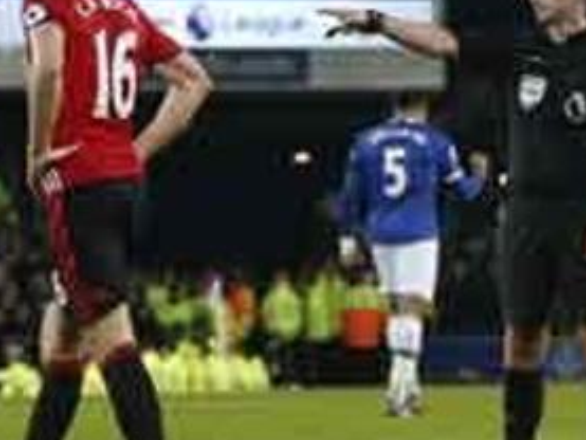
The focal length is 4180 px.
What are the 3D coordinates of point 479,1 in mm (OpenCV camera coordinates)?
(2572, -3024, 57614)

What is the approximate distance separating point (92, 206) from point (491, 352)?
34.8 m

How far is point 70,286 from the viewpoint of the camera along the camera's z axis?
14.8 meters

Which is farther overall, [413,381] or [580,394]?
[580,394]

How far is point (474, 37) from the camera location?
55410mm

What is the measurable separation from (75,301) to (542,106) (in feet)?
10.9

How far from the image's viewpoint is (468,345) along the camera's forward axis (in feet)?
164

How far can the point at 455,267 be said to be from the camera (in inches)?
2087

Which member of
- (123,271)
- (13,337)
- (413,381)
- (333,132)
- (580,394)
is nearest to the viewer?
(123,271)

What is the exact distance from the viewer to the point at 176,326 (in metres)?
48.0

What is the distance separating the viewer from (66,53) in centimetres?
1489

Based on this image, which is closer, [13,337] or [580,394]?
[580,394]

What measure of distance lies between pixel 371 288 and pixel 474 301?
16.1ft

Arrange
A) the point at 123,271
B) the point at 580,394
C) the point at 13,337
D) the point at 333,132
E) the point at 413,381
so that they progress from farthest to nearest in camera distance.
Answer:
the point at 333,132
the point at 13,337
the point at 580,394
the point at 413,381
the point at 123,271

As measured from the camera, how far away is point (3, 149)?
5643 centimetres

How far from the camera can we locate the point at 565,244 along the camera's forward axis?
57.3 ft

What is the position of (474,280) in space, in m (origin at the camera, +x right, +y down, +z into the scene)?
(2.30, 0.76, 52.76)

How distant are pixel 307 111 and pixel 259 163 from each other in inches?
59.6

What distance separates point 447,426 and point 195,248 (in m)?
31.2

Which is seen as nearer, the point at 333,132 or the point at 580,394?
the point at 580,394

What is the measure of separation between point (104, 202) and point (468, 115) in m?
41.9

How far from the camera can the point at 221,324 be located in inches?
1881

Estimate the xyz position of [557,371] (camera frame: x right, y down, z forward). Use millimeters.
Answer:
(2965, 1695, 46839)
